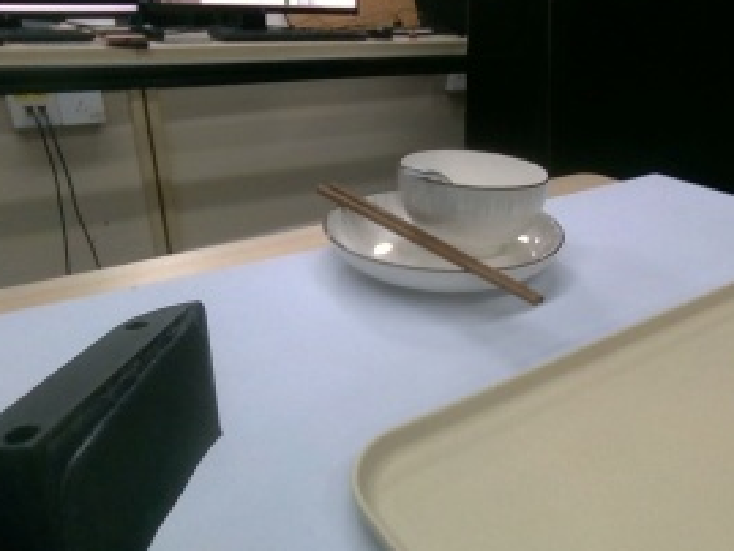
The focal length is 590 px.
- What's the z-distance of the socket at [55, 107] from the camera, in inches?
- 52.3 in
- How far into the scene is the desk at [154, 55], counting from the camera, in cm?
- 135.4 cm
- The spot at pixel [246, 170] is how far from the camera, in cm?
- 163.1 cm
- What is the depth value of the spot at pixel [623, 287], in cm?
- 42.1 cm
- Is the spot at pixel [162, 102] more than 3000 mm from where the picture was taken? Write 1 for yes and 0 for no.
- 0
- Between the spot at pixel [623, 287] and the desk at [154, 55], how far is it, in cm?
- 123.9 cm
